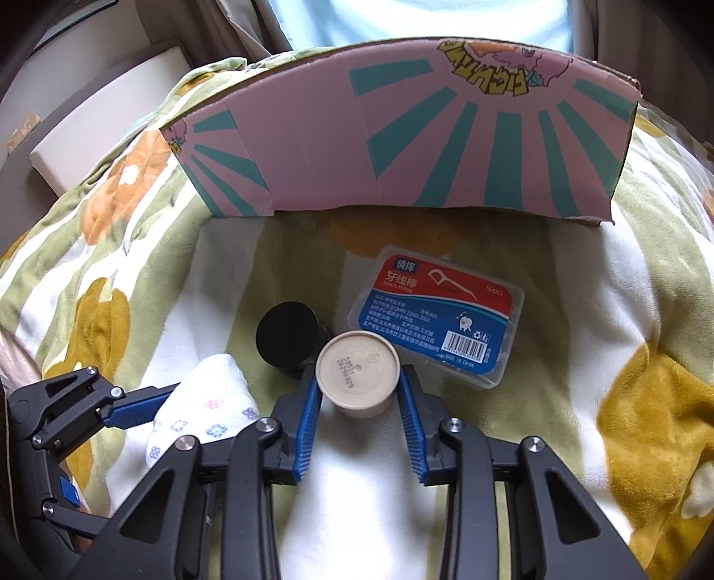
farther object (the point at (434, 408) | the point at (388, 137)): point at (388, 137)
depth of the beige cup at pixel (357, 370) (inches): 4
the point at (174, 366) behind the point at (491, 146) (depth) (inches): 2
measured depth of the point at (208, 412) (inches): 4
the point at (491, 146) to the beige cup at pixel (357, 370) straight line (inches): 5
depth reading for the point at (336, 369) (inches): 4
